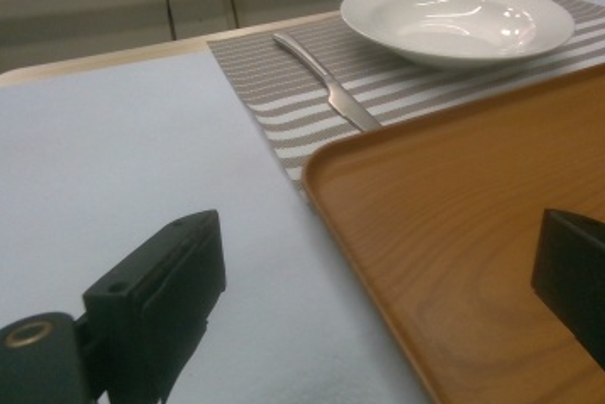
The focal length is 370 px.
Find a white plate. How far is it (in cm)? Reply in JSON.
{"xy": [446, 33], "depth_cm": 38.0}
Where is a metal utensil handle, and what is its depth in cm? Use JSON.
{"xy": [283, 38], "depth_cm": 37.5}
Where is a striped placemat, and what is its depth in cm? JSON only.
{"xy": [404, 89], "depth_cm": 30.9}
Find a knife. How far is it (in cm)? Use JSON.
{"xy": [351, 109], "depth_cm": 28.5}
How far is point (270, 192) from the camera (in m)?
0.223
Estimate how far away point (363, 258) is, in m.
0.185
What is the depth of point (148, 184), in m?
0.228
